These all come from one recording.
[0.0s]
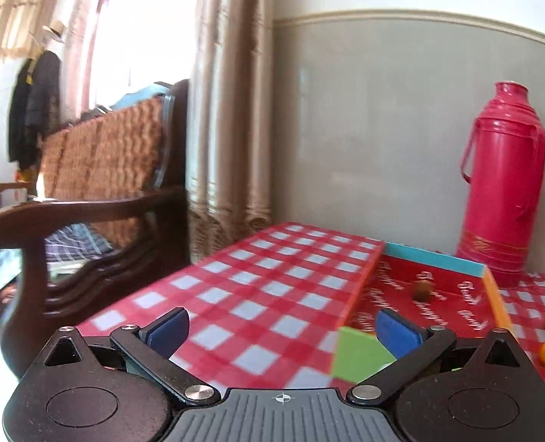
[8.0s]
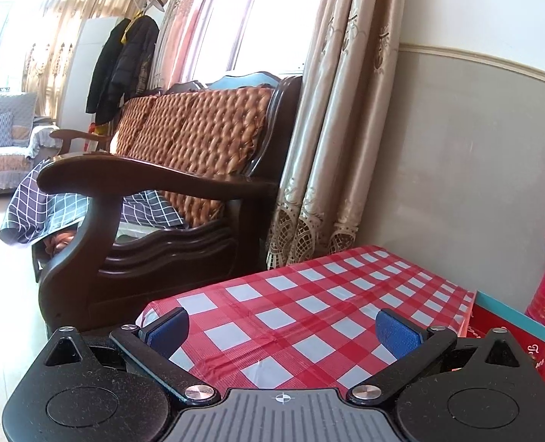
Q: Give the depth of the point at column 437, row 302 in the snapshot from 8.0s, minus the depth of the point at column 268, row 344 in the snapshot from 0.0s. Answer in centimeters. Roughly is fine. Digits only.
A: 14
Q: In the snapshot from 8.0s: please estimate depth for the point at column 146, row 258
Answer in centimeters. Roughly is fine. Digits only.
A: 57
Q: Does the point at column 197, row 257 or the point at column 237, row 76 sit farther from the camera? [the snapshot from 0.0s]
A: point at column 197, row 257
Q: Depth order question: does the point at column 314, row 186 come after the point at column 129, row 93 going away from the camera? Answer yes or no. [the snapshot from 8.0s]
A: No
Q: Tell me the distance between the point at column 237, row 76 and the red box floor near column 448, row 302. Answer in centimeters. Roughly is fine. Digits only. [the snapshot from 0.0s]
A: 61
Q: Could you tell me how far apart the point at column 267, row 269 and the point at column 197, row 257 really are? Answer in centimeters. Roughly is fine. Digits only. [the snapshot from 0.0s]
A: 33
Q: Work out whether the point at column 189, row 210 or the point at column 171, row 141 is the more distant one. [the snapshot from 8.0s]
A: point at column 171, row 141
